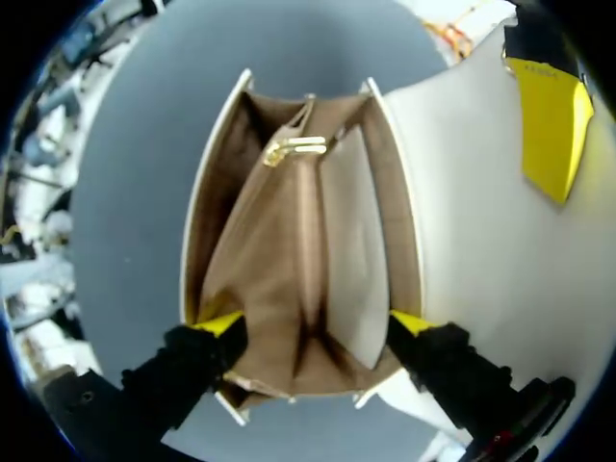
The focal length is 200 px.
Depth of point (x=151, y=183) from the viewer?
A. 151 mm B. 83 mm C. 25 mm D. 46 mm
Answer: A
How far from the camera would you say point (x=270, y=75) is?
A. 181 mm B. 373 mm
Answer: A
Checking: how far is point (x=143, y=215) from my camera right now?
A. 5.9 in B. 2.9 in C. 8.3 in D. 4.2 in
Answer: A
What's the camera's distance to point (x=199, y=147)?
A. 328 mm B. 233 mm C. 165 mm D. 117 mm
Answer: C
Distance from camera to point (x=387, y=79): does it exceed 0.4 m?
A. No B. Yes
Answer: A
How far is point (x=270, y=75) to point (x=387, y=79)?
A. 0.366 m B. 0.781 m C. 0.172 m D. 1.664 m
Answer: C
